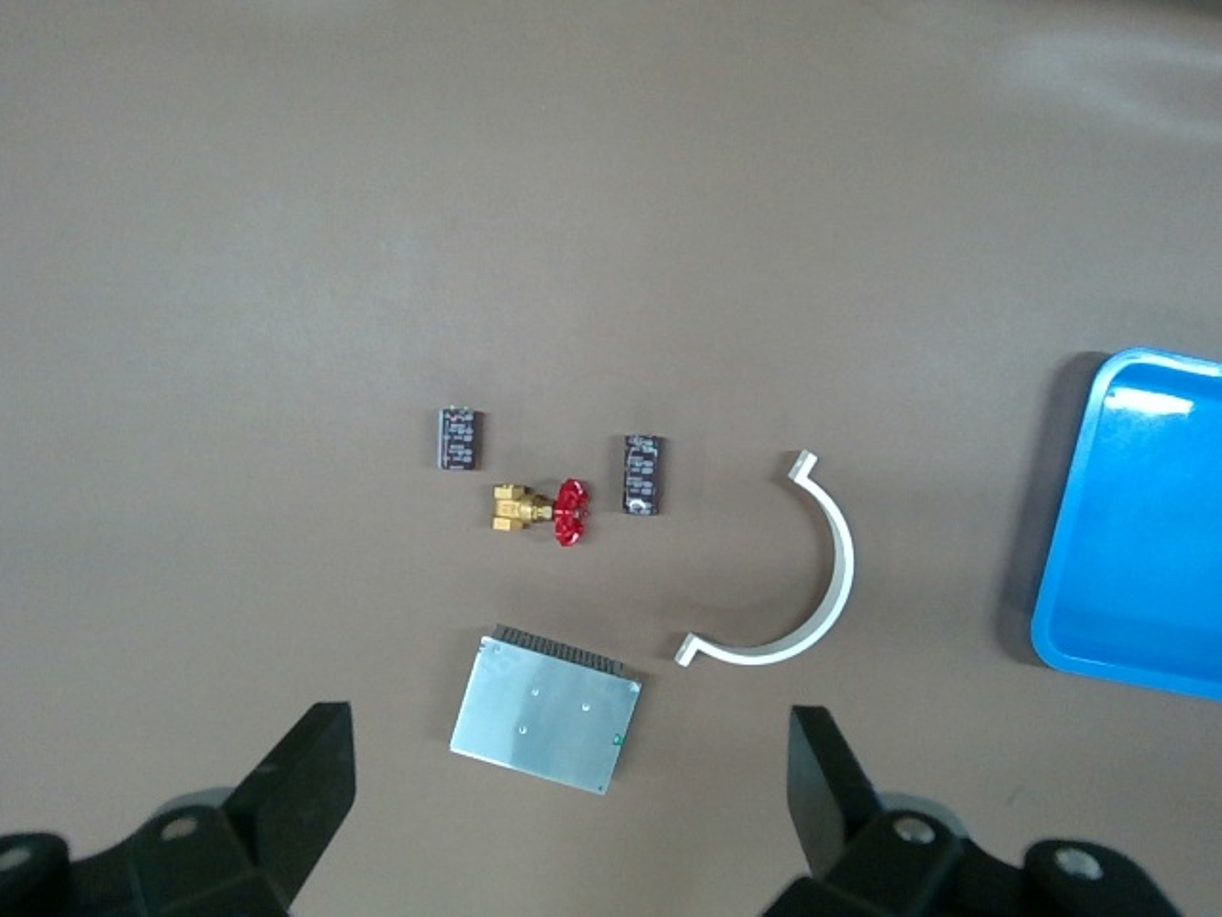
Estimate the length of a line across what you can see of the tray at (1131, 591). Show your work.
True size ≈ 26.5 cm
Opposite edges: (1126, 350), (1126, 681)
Size in the image = 681 − 350 = 331 px
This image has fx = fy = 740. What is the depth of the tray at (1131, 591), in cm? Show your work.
Depth = focal length × true size / size in the image = 740 × 26.5 / 331 = 59.2 cm
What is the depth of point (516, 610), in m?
0.610
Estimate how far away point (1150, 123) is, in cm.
58.4
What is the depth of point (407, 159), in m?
0.576
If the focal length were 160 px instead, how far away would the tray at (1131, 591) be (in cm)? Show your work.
Depth = focal length × true size / size in the image = 160 × 26.5 / 331 = 12.8 cm
